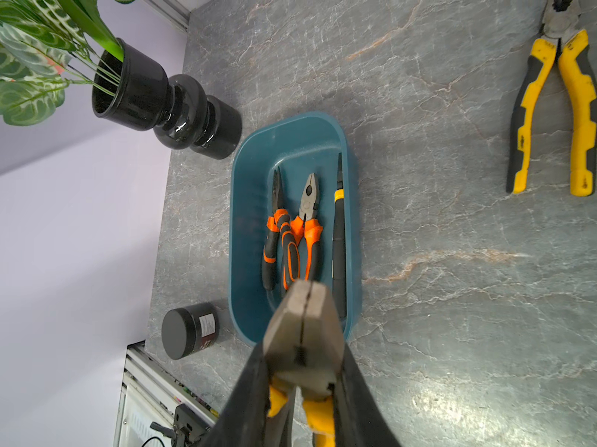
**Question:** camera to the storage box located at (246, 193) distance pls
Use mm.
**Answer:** 341 millimeters.

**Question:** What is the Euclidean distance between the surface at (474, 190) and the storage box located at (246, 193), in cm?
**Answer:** 25.9 centimeters.

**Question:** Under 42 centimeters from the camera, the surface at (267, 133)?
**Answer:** Yes.

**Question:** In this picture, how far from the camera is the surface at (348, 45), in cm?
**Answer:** 32.8 centimeters.

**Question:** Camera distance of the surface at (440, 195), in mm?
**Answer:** 257 millimeters.

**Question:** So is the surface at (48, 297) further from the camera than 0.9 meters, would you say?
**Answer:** No.

